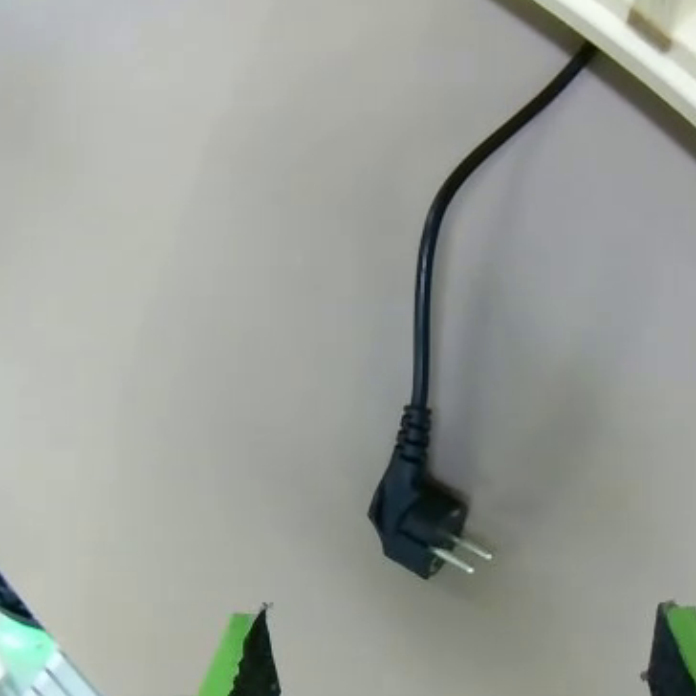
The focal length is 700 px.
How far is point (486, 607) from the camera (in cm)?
30.4
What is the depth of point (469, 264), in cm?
29.6
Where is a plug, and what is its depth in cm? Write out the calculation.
Pixel: (415, 513)
Edge pixels: (371, 519), (445, 487)
Size in pixels = sqrt((445 - 371)^2 + (519 - 487)^2) = 81 px
True size: about 3.3 cm
Depth = focal length * true size / size in pixels = 700 * 3.3 / 81 = 28.5 cm
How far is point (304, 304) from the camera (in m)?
0.308
